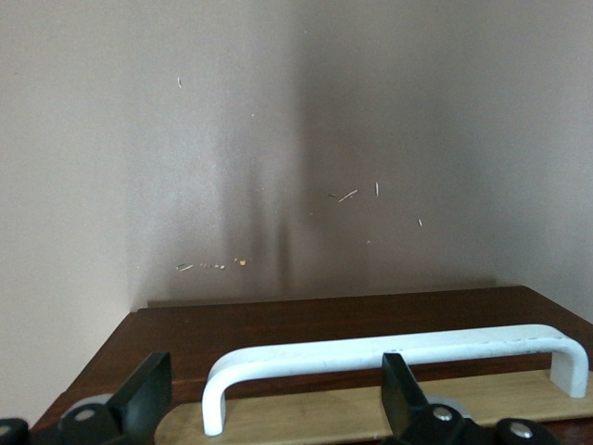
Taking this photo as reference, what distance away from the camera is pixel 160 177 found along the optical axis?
265mm

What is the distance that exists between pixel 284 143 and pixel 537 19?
0.678 feet

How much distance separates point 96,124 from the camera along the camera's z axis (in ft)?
0.830

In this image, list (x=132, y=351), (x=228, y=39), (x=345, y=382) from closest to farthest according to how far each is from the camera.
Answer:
(x=345, y=382), (x=132, y=351), (x=228, y=39)

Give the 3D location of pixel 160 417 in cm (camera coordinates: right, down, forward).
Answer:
(-5.5, 7.6, 14.2)

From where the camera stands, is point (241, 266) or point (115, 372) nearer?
point (115, 372)

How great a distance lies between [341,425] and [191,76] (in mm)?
233

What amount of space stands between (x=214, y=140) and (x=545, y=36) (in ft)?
0.845

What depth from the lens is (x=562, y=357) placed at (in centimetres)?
16.6

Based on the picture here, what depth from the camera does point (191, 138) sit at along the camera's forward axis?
261mm

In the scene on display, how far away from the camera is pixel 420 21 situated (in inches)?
10.04

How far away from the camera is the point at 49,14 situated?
23.4 centimetres

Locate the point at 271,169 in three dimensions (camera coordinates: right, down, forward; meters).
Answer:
(-0.021, -0.043, 0.271)

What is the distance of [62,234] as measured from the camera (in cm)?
26.9

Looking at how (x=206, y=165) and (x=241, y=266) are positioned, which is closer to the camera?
(x=206, y=165)

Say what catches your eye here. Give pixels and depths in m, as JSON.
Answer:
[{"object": "drawer", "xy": [372, 409], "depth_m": 0.158}]

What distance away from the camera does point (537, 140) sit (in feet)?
0.933

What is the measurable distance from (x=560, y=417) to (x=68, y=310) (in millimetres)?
324
